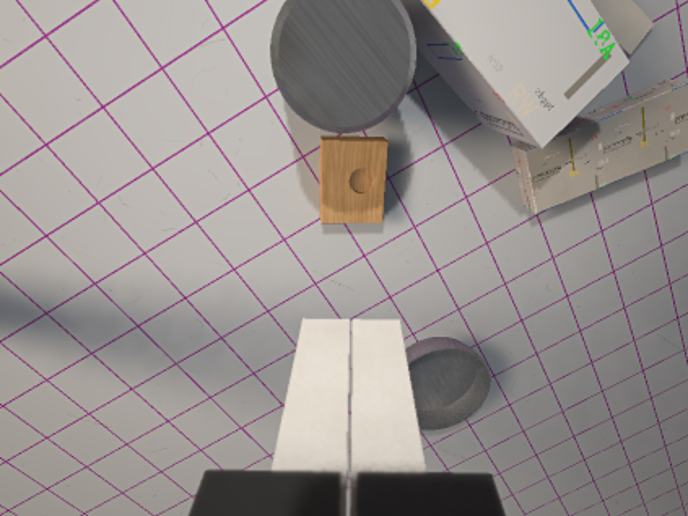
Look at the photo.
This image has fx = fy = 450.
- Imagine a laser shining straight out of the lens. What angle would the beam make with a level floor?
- About 64°
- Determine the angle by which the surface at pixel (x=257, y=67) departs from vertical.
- About 90°
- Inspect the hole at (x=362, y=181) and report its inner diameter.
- About 2.0 cm
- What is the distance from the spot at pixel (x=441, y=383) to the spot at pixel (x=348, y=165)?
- About 25.6 cm
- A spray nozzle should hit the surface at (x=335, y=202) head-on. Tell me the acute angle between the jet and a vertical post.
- About 0°
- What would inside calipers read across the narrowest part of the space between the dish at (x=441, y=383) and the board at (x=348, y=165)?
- About 13.6 cm
